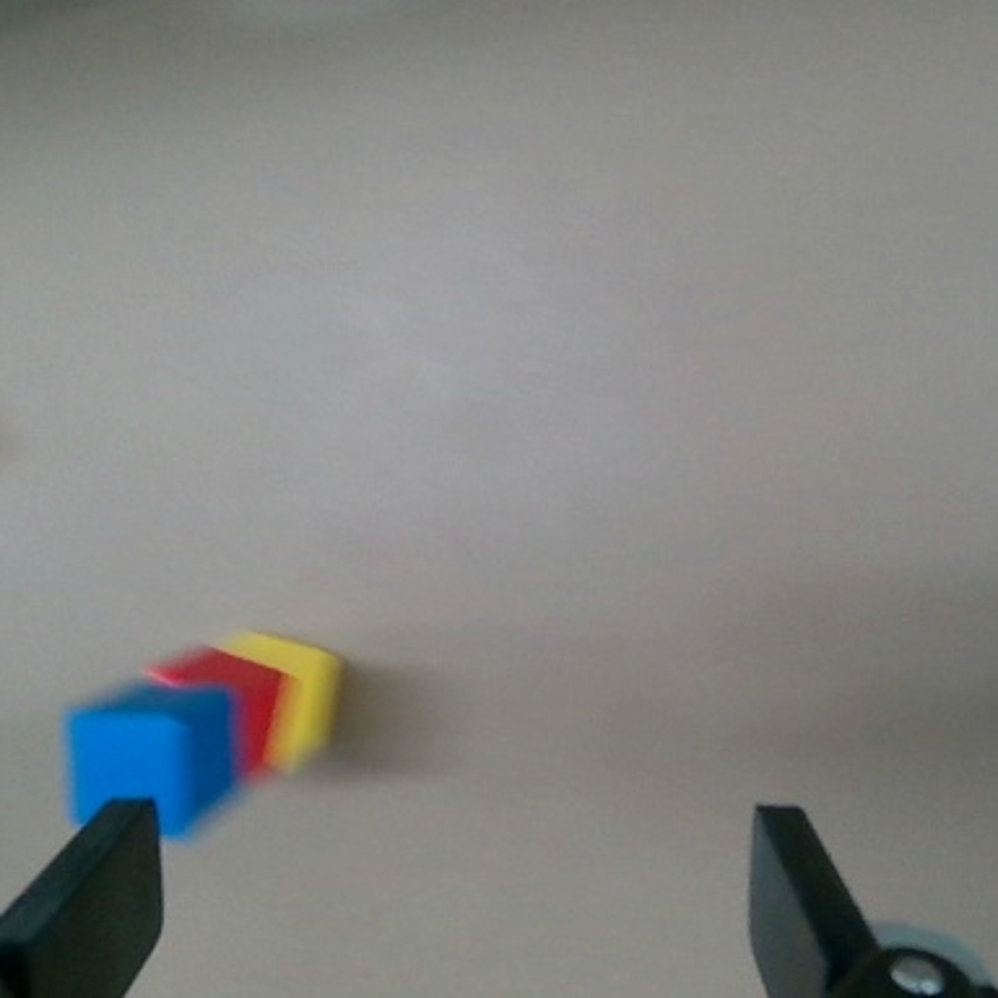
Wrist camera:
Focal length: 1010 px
If the end effector travels 60 cm straight along where it's pointed, does it stop short of the yellow block at [305, 708]?
=> No
Work out how far the red block at [206, 666] is from the camera's viewpoint.
=> Around 47.3 cm.
What distance along the pointing axis separates the jaws from the blue block at [154, 744]?
=> Still 22.9 cm.
